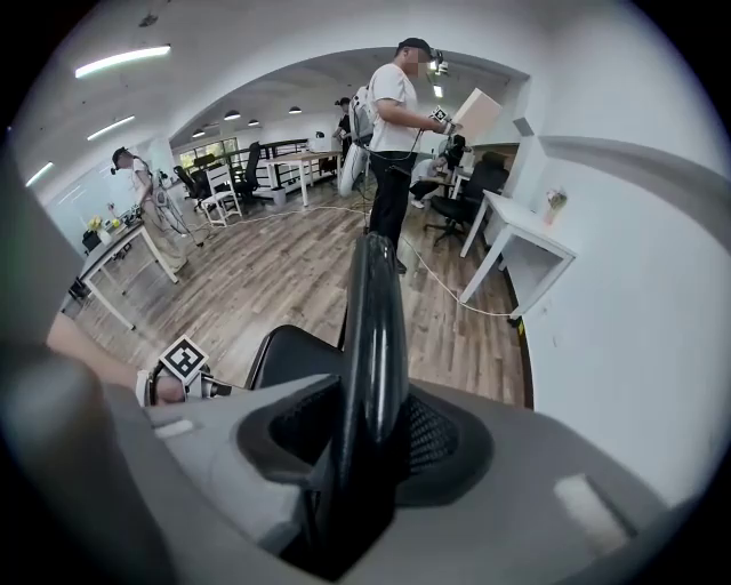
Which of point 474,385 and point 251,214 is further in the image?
point 251,214

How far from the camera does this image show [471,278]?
1.627 metres

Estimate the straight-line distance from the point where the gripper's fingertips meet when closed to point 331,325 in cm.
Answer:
111.8

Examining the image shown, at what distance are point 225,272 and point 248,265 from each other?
0.861ft

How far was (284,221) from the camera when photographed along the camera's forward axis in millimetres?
2264

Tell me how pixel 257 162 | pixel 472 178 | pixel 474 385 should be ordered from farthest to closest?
pixel 257 162 → pixel 472 178 → pixel 474 385

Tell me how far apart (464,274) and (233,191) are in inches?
136.74

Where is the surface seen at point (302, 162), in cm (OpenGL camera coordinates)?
(-96.4, 196.0, -216.2)

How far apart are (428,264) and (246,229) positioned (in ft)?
8.182

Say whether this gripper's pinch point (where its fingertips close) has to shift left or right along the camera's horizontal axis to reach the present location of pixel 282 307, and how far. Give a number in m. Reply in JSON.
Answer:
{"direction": "left", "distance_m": 0.638}

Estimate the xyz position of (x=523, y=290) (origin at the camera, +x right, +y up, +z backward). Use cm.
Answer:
(146.0, 0.9, -125.7)

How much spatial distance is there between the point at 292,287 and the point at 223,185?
2.763 metres

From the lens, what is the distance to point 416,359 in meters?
1.043

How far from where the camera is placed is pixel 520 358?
103.0 cm

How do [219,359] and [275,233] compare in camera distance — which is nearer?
[219,359]

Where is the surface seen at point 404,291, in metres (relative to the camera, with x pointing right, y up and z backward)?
(0.335, -0.001, -1.439)

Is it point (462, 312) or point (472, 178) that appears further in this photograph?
point (472, 178)

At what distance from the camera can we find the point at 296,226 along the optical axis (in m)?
2.155

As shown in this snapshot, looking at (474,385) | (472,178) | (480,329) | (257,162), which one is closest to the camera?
(474,385)

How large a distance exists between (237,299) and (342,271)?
97.2cm

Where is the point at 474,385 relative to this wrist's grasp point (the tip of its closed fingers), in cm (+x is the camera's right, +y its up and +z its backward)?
(71.0, -55.3, -81.2)

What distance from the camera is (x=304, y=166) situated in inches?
133.12

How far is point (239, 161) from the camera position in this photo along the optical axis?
274.5cm

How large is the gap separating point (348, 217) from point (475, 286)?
75.69 inches

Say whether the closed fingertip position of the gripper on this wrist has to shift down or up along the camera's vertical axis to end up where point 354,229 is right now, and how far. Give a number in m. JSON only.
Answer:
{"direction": "up", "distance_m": 0.866}

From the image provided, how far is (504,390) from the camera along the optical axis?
2.884 feet

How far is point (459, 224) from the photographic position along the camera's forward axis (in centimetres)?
214.6
